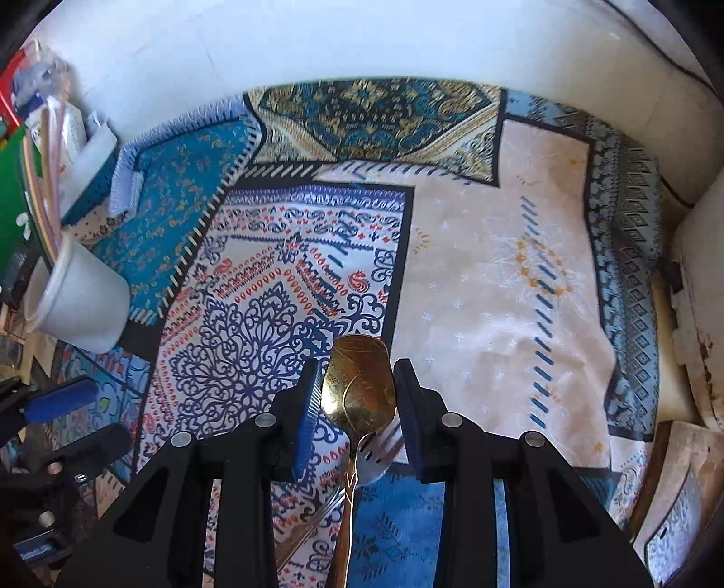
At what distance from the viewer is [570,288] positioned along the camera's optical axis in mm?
154

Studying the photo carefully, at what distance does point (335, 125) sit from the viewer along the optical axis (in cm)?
23.5

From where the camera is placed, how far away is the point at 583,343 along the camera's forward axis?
0.14 meters

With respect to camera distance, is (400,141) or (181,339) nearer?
(181,339)

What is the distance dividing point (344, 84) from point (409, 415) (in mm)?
254

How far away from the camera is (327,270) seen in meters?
0.19

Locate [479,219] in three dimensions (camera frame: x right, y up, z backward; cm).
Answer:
(9.3, 5.9, -18.6)

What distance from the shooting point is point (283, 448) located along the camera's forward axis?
0.07m

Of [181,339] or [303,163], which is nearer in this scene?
[181,339]

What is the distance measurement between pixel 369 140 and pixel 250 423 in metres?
0.25

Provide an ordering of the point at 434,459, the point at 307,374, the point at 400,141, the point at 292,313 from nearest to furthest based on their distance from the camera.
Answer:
the point at 434,459 < the point at 307,374 < the point at 292,313 < the point at 400,141

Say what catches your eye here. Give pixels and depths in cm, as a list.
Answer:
- patterned cloth (498, 294): 16.2 cm

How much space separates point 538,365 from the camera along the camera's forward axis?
0.14 m

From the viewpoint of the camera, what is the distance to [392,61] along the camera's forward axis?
6.66 inches

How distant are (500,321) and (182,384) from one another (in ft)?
0.71

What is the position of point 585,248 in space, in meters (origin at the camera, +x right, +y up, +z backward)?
(0.192, 0.041, -0.170)

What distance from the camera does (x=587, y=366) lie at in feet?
0.44

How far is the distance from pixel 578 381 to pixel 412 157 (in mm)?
221
